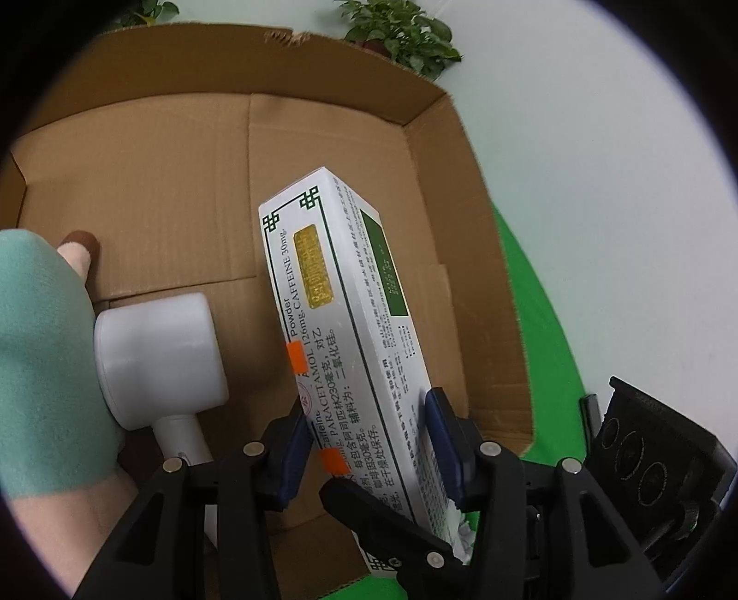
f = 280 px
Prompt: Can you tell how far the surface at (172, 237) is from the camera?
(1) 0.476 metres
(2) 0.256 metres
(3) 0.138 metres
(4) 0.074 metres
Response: 3

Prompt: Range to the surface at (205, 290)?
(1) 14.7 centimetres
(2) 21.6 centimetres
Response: 1

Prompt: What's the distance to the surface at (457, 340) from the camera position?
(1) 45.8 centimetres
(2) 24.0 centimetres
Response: 2

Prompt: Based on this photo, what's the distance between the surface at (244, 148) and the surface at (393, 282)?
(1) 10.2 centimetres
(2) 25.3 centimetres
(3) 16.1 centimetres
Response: 3

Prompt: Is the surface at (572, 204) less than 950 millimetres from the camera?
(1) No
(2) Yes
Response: 2

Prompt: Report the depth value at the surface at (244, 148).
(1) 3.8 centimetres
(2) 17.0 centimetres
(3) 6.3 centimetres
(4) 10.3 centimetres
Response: 2

